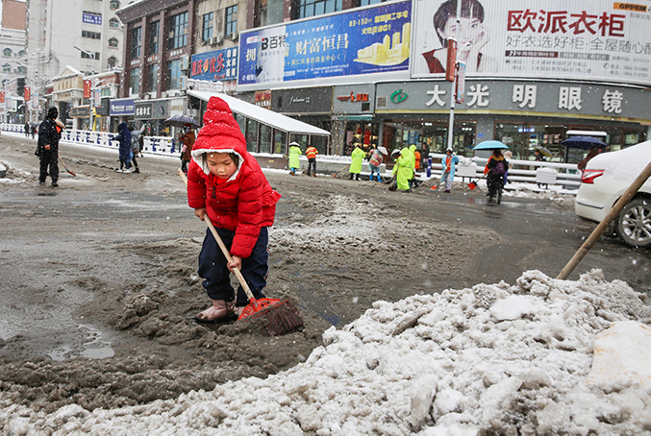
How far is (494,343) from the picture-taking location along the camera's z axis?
2.45 meters

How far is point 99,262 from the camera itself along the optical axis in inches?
188

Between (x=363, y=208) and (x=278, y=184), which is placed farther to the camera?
(x=278, y=184)

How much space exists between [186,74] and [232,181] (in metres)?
38.4

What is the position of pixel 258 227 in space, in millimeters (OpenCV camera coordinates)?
(-459, 62, 3244)

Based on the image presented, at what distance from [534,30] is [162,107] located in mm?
30076

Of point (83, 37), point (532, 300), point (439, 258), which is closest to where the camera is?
point (532, 300)

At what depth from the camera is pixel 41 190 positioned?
33.5 feet

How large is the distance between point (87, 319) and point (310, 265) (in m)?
2.25

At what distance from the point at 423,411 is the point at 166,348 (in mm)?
1730

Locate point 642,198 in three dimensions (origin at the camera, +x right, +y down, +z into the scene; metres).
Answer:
(4.55, -0.28, 6.82)

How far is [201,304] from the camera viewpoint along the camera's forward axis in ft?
12.3

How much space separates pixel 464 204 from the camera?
1249cm

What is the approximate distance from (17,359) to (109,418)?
3.34 feet

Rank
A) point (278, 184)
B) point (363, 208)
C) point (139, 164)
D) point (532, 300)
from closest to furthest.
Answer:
point (532, 300) < point (363, 208) < point (278, 184) < point (139, 164)

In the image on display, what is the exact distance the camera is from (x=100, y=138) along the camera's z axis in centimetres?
3606

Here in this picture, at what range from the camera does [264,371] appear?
2680 mm

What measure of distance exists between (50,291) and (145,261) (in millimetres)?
1102

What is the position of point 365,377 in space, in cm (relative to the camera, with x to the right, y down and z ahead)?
(20, 78, 230)

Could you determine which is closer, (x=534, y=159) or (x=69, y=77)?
(x=534, y=159)

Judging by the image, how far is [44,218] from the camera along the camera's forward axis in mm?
7105

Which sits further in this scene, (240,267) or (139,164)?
(139,164)

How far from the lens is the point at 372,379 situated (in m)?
2.28
